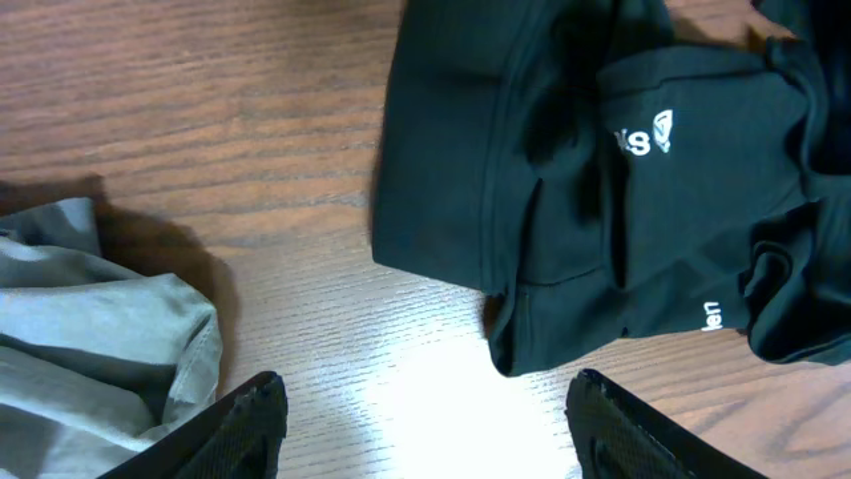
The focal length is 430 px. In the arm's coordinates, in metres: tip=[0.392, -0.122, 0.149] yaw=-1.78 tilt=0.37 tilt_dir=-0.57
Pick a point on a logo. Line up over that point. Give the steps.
Logo: at (710, 306)
Where the gripper would land: (390, 271)
Gap right in the picture: about 0.193 m
Gap up in the picture: about -0.023 m
Picture right, in the arm's axes = (cos(yaw), sin(yaw)) = (cos(-1.78), sin(-1.78)) = (-0.208, -0.978)
Picture up, in the arm's axes = (-sin(yaw), cos(yaw)) = (0.978, -0.208)
Move = gap right * picture right + gap up * picture up = 0.193 * (-0.208, -0.978) + (-0.023) * (0.978, -0.208) = (-0.063, -0.184) m
Target = tip + move = (0.392, -0.122) + (-0.063, -0.184) = (0.329, -0.306) m
Length of the move = sqrt((-0.063)^2 + (-0.184)^2) = 0.194 m
Lined up already (within 0.02 m)? 0.194 >= 0.02, so no
